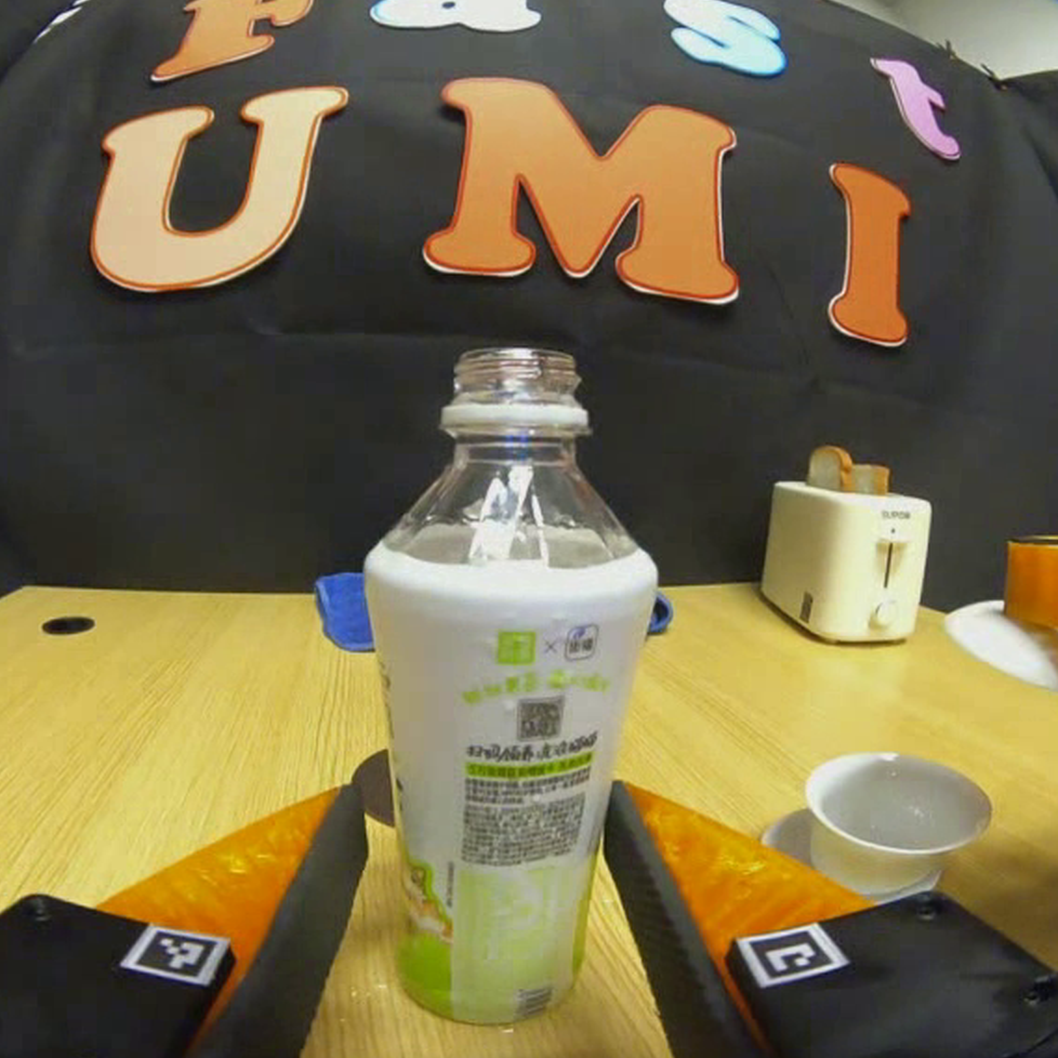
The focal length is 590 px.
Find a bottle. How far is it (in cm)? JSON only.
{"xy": [512, 577], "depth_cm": 9.5}
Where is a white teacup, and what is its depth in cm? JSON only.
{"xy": [900, 809], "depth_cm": 17.2}
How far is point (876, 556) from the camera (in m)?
0.49
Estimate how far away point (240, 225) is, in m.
0.53
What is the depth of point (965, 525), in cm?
74.4
